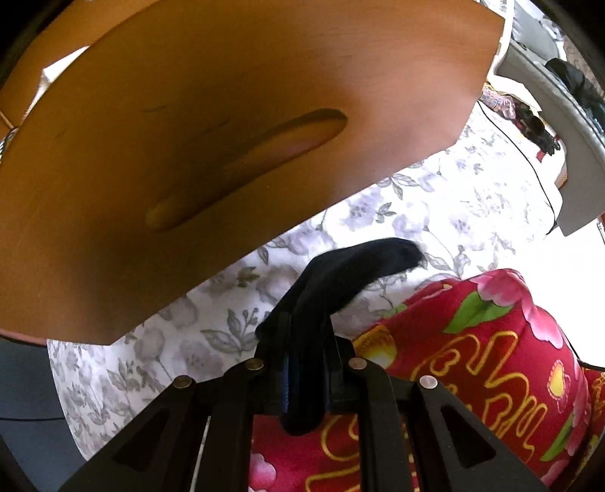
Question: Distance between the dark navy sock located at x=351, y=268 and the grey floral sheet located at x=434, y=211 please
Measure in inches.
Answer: It comes to 9.6in.

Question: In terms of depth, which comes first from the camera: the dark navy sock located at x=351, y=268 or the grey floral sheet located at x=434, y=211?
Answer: The dark navy sock is closer to the camera.

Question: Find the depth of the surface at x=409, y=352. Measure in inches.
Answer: Its depth is about 5.6in.

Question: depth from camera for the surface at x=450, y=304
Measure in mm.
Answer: I'd estimate 151mm.

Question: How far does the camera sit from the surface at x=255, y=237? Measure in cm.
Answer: I'd say 14.1cm.

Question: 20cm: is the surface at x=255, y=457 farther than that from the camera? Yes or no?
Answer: No.

